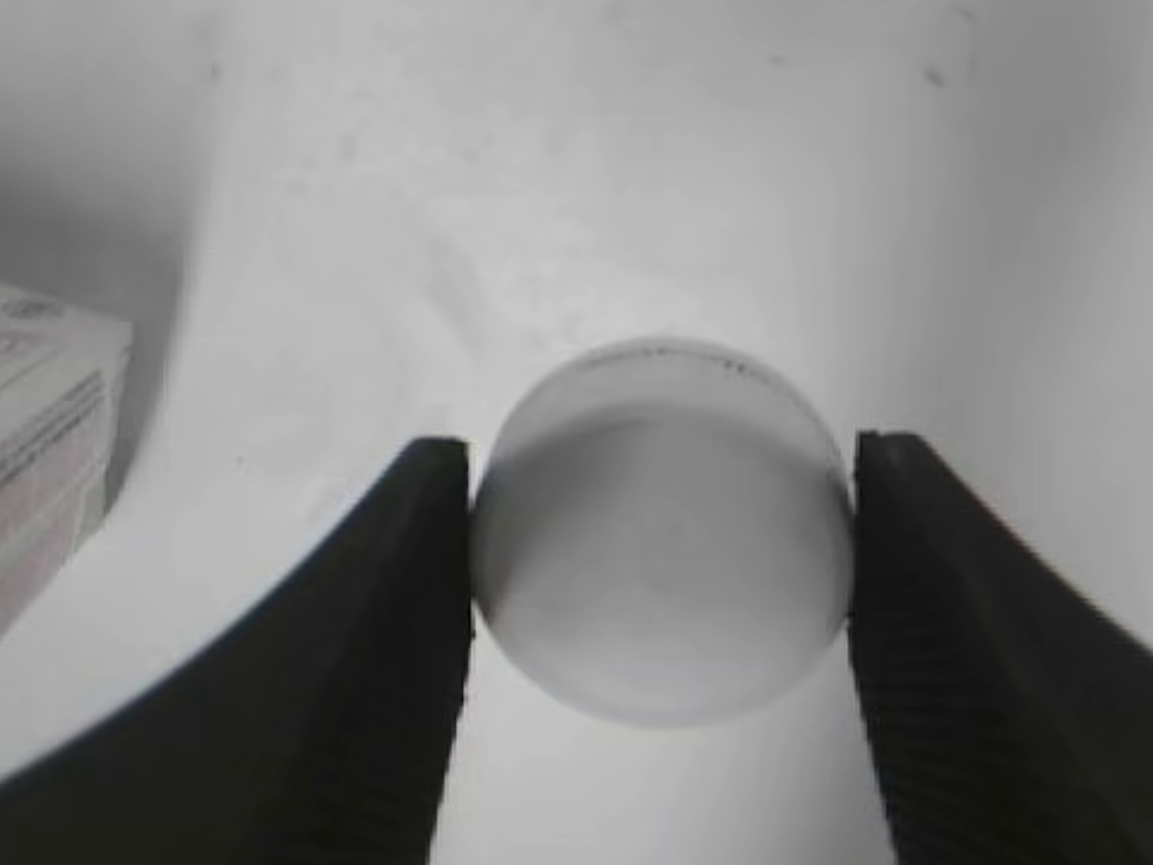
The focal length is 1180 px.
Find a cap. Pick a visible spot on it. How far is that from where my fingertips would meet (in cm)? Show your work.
Where the fingertips would meet: at (666, 524), depth ≈ 12.1 cm
Cap: at (659, 527), depth ≈ 11.6 cm
Ahead = object depth - fingertip depth = 11.6 - 12.1 = -0.5 cm
Right of the fingertips ≈ -0.1 cm
Down from the fingertips ≈ -0.1 cm
Distance = √(ahead² + right² + down²) = √((-0.5)² + (-0.1)² + (-0.1)²) = 0.5 cm
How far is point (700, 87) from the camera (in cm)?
25.9
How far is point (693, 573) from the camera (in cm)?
11.8
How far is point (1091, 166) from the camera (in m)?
0.26
